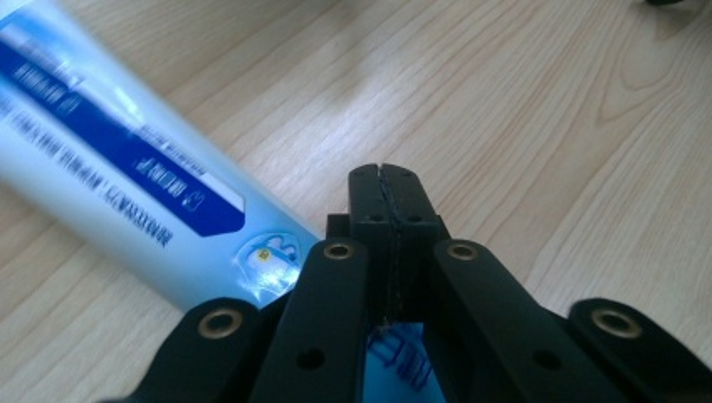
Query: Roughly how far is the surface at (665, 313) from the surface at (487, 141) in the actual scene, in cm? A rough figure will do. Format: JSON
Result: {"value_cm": 9}
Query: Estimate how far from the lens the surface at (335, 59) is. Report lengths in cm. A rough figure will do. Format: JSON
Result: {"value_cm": 15}
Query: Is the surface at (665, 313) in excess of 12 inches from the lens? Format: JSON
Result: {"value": false}
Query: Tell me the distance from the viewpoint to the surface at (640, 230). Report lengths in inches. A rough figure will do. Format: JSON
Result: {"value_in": 6}
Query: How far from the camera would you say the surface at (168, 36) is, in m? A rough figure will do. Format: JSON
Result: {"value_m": 0.14}
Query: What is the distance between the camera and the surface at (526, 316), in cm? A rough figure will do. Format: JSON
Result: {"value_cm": 6}
